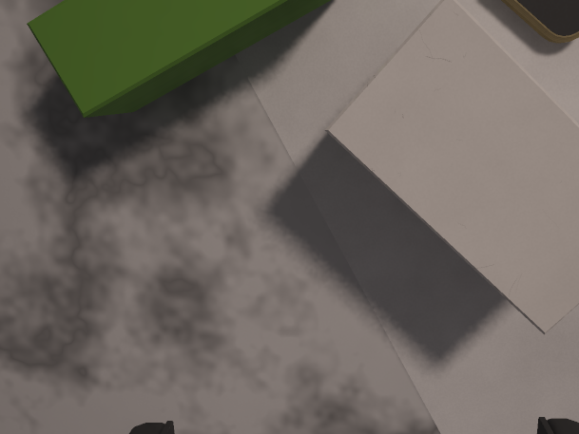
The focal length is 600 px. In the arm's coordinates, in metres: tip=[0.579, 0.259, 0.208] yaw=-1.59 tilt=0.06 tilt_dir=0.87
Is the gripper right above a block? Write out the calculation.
Block: pixel (149, 44)
Going straight down, the gripper lands at: (369, 228)
Offset right in the picture ≈ -0.067 m
Offset up in the picture ≈ 0.070 m
Picture right, in the arm's axes = (cos(yaw), sin(yaw)) = (cos(-1.59), sin(-1.59)) = (-0.019, -1.000)
Picture up, in the arm's axes = (-sin(yaw), cos(yaw)) = (1.000, -0.019)
Move = offset right × picture right + offset up × picture up = -0.067 × (-0.019, -1.000) + 0.070 × (1.000, -0.019) = (0.071, 0.066) m
Target = tip + move = (0.579, 0.259) + (0.071, 0.066) = (0.650, 0.325) m
Length of the move = √(0.071² + 0.066²) = 0.097 m
Lined up (within 0.02 m)? 0.097 ≥ 0.02, so no
